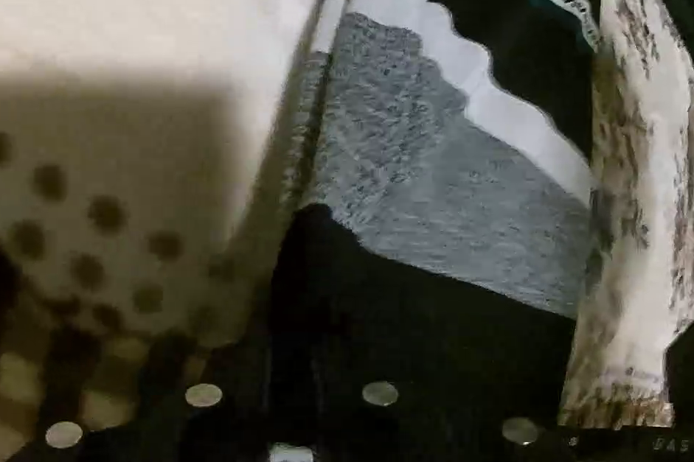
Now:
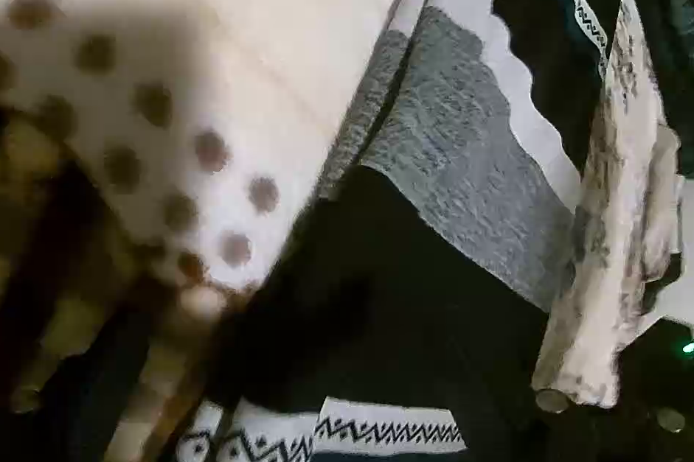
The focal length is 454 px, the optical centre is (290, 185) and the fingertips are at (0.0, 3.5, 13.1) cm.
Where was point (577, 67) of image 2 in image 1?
[555, 40]
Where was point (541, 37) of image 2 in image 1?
[502, 18]
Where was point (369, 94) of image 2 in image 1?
[294, 129]
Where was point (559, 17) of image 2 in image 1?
out of view
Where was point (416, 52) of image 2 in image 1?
[334, 64]
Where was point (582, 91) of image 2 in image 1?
[569, 64]
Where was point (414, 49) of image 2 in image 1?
[332, 61]
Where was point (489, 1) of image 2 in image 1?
out of view
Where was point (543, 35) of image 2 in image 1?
[505, 16]
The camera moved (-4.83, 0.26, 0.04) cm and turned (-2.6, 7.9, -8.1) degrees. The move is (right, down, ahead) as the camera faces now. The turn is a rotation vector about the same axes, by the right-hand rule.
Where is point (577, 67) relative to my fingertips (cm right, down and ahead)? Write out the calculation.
In image 1: (555, 40)
Lens distortion: too large to triangulate
Depth ≈ 23.1 cm
Right of the camera ≈ 17.7 cm
Down from the camera ≈ -7.3 cm
Offset = (right, down, depth) − fingertips = (17.7, -7.3, 23.1) − (0.0, 3.5, 13.1) = (17.7, -10.8, 10.0) cm
Would the fingertips close on that exact spot? no
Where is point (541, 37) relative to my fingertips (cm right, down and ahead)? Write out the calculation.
In image 1: (502, 18)
Lens distortion: too large to triangulate
Depth ≈ 19.8 cm
Right of the camera ≈ 12.9 cm
Down from the camera ≈ -7.6 cm
Offset = (right, down, depth) − fingertips = (12.9, -7.6, 19.8) − (0.0, 3.5, 13.1) = (12.9, -11.1, 6.7) cm
Would the fingertips close on that exact spot? no
